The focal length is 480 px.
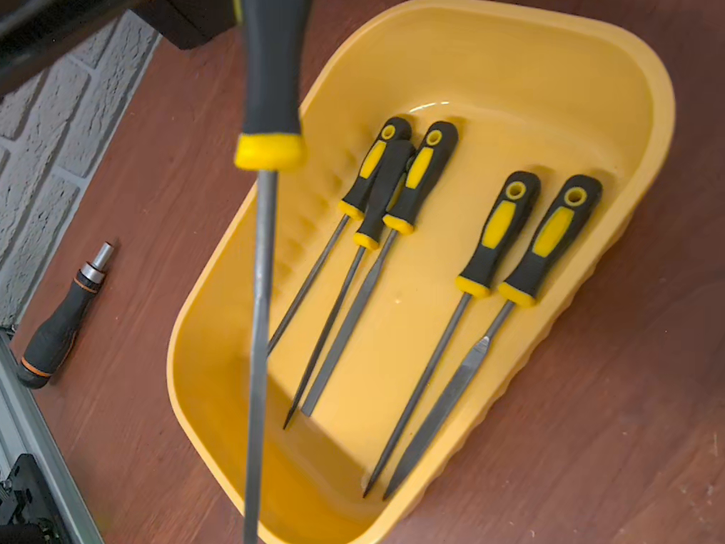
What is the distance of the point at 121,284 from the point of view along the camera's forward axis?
1.356 feet

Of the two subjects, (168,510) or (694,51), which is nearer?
(694,51)

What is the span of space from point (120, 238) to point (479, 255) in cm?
33.8

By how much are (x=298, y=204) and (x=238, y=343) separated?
0.093 meters

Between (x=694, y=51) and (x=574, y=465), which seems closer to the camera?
(x=574, y=465)

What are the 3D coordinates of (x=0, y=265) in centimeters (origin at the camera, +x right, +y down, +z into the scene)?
(-42.6, -1.1, 49.1)

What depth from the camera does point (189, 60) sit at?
455 millimetres

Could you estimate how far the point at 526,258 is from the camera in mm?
254

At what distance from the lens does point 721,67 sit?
0.258 metres

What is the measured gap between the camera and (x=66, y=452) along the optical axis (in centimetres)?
38.3

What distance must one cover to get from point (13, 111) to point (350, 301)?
422mm

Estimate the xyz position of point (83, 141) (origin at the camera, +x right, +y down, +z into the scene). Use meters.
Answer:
(-0.320, -0.142, 0.508)

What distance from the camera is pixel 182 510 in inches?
12.19

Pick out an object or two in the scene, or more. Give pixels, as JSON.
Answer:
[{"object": "file", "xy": [257, 339]}]

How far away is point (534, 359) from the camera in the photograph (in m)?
0.250

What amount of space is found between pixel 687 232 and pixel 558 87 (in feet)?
0.263

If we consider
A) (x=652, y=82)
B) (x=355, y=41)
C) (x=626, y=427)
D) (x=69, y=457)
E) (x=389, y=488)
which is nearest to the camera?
(x=652, y=82)

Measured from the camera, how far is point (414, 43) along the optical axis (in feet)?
0.925
